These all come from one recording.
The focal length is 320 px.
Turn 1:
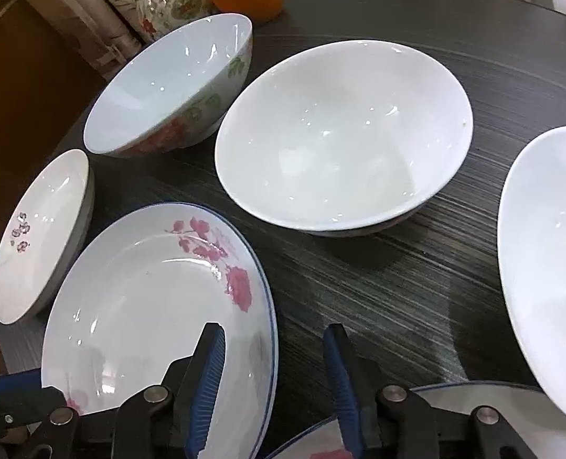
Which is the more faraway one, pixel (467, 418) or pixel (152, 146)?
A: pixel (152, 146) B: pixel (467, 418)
A
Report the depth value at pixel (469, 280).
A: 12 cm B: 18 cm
A
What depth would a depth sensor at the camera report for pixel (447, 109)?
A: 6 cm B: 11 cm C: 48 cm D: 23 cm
B
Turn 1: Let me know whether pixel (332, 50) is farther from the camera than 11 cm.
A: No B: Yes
B
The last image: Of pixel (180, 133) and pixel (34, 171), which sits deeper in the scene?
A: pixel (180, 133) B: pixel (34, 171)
B
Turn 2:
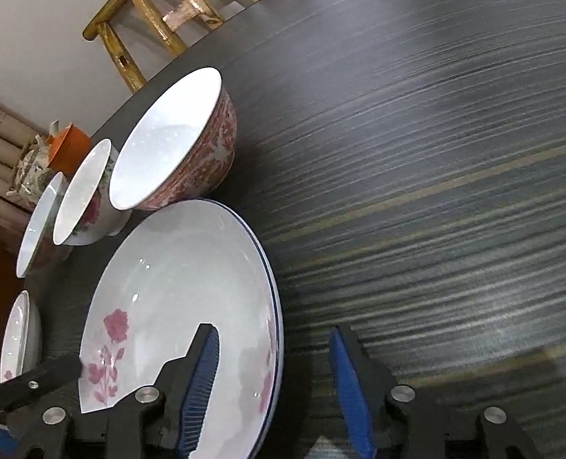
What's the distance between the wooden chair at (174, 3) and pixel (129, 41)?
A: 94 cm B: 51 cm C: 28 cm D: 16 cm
D
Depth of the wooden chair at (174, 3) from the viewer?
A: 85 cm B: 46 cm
B
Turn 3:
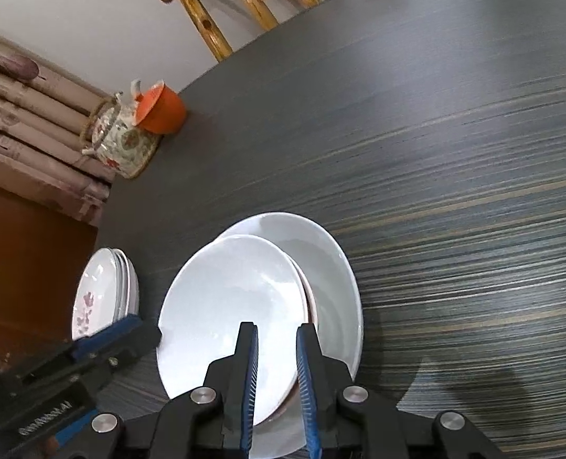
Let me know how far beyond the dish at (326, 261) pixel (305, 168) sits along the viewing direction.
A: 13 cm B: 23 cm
A
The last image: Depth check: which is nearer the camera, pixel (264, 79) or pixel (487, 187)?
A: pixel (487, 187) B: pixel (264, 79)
A
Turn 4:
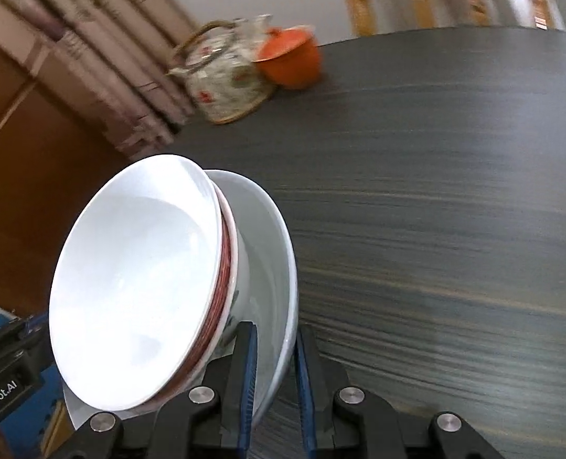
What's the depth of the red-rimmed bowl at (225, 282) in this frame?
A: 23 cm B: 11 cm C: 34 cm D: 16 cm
B
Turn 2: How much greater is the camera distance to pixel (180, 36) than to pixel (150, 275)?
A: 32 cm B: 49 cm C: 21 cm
A
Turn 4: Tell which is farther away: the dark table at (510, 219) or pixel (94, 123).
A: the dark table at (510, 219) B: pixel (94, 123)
B
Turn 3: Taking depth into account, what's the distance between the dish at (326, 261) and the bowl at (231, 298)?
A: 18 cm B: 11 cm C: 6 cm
C
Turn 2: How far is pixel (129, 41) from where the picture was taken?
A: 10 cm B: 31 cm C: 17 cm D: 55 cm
D
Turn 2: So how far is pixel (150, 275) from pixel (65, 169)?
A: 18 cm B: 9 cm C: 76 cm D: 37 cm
D
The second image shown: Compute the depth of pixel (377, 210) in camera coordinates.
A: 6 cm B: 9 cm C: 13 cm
C
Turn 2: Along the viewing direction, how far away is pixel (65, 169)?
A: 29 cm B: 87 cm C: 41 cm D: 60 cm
C
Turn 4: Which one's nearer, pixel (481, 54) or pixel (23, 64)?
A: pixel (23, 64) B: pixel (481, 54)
B
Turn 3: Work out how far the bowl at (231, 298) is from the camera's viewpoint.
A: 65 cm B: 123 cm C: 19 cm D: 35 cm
C
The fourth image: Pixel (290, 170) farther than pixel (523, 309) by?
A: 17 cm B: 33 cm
A
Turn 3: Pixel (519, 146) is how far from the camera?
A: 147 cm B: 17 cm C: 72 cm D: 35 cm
B
